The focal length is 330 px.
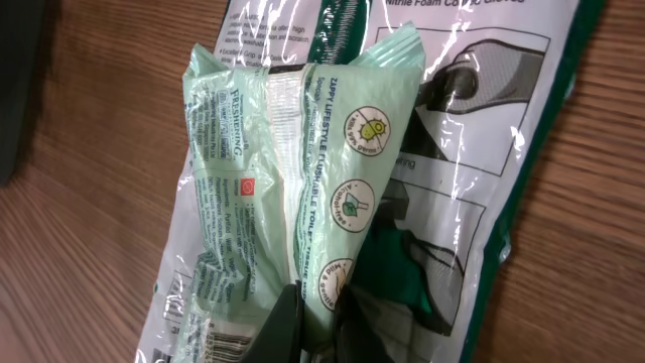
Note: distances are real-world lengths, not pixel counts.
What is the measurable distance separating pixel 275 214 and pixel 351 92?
0.044m

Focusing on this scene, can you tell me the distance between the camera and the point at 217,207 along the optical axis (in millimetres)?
110

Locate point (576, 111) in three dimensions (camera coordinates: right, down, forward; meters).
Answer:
(0.073, -0.020, 0.092)

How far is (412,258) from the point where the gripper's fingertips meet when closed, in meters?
0.031

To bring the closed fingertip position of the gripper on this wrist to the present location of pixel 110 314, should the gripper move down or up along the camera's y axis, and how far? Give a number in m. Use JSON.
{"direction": "down", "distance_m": 0.047}

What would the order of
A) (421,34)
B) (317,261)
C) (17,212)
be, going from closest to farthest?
(317,261) → (421,34) → (17,212)

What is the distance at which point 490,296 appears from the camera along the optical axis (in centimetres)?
10.0

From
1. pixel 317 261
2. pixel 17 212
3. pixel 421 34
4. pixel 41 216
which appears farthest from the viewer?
pixel 17 212

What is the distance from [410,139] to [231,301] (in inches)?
3.06

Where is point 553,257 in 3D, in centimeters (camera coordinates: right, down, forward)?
(6.7, 2.2, 9.3)

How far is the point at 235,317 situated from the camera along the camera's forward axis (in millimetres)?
106

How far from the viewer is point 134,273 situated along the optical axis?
189 millimetres

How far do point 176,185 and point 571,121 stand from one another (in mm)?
171

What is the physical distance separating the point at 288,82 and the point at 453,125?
4.9cm

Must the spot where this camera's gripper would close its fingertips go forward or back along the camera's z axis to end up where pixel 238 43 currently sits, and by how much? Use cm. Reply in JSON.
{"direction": "forward", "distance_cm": 4.5}

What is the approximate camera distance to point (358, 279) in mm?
109

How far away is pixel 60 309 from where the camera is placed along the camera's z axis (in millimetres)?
229

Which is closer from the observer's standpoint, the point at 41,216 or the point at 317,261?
the point at 317,261

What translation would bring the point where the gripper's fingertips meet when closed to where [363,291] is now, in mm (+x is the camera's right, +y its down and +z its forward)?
(15, 2, 13)

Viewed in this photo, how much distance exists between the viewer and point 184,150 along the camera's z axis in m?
0.173

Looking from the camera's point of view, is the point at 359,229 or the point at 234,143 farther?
the point at 234,143

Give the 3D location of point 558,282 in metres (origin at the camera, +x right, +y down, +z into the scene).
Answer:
(0.068, 0.029, 0.092)

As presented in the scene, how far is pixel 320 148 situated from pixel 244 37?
3.32 inches

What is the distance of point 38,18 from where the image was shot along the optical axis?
263 mm

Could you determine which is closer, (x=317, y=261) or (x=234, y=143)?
(x=317, y=261)

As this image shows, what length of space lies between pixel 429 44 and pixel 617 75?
50 millimetres

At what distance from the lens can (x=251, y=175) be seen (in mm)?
105
